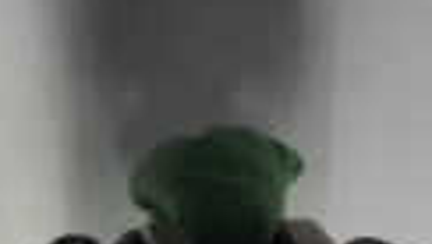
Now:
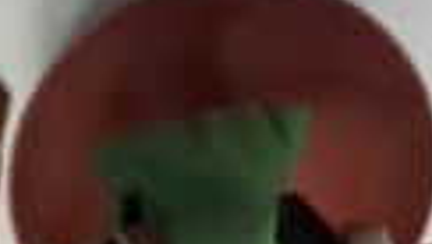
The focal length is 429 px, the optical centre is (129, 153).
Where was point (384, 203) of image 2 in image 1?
out of view
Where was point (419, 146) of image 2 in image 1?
out of view
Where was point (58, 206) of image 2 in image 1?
out of view
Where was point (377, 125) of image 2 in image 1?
out of view
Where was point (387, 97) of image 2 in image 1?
out of view
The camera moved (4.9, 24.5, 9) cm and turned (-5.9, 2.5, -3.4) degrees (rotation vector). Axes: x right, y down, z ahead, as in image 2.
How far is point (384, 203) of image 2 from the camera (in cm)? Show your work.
Match in image 1: out of view, so can't triangulate
Estimated depth ≈ 19.3 cm
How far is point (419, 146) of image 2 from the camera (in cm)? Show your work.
Match in image 1: out of view, so can't triangulate
Estimated depth ≈ 17.3 cm
